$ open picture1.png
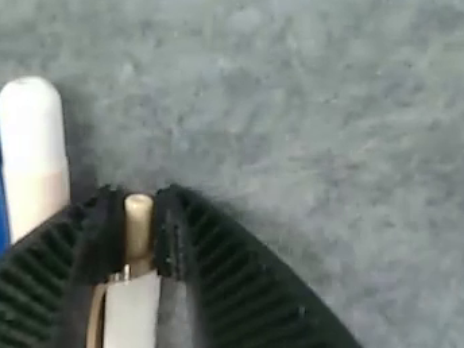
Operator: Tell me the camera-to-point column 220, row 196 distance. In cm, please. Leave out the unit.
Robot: 12
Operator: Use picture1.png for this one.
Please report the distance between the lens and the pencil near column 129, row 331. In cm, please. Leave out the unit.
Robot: 12
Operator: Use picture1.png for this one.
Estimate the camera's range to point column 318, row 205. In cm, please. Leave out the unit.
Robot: 12
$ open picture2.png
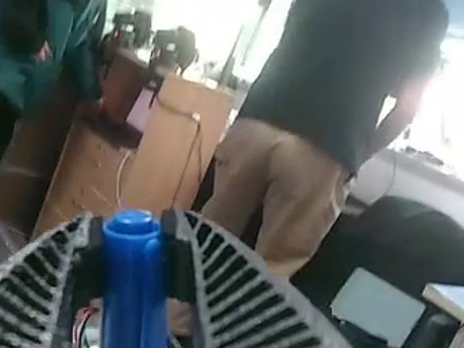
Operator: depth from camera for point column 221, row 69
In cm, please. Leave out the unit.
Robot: 276
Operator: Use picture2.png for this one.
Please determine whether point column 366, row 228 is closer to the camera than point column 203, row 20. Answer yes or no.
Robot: Yes.
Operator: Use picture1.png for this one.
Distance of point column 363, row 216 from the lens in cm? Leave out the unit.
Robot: 12
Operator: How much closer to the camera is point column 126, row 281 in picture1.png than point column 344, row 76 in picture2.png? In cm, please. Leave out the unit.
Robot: 110
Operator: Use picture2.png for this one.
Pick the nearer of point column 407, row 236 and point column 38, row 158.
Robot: point column 407, row 236
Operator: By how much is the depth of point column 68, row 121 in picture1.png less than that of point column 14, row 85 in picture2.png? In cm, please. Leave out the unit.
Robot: 148
